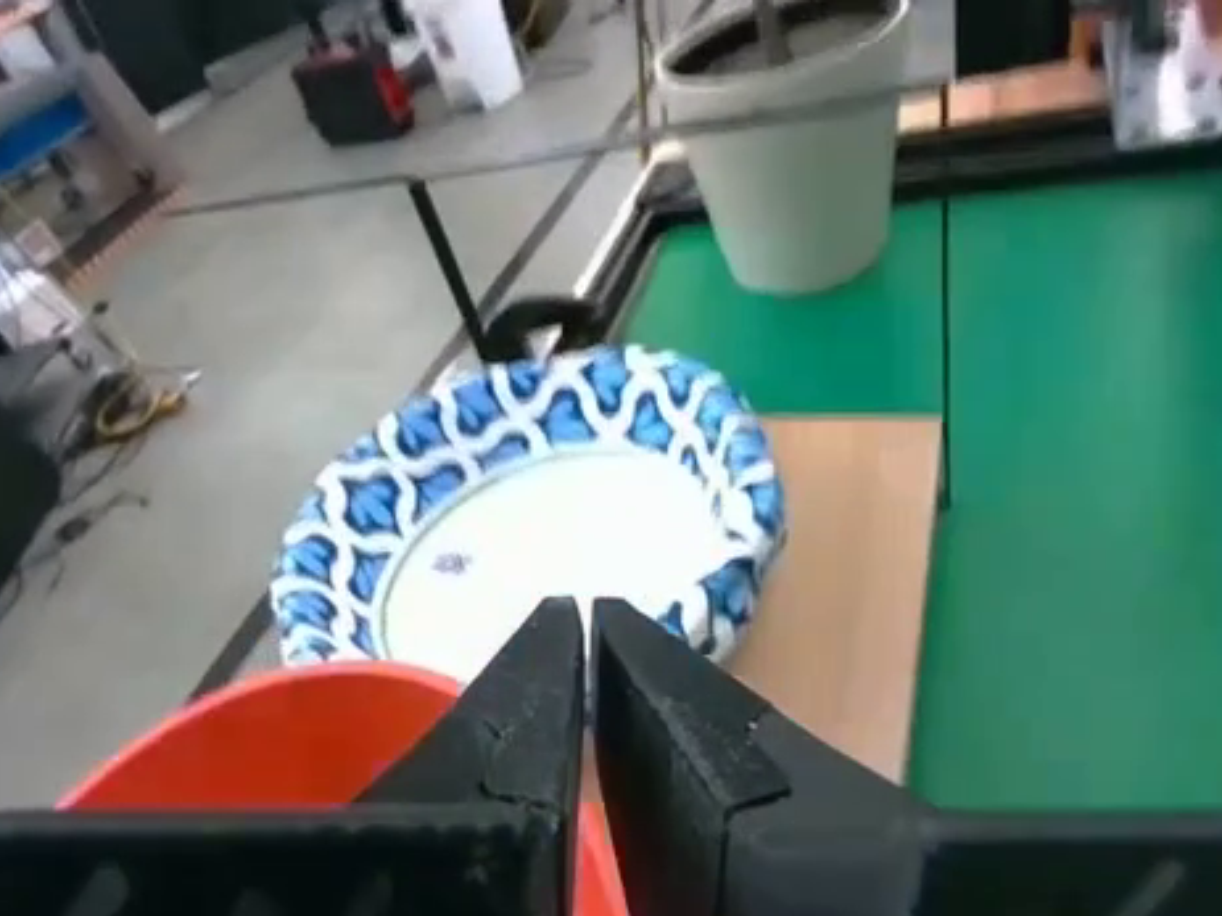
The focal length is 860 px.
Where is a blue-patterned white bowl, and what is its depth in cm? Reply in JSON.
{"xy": [571, 473], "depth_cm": 35.6}
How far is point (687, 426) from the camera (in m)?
0.317
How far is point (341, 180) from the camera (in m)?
3.448
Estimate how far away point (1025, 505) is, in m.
0.346
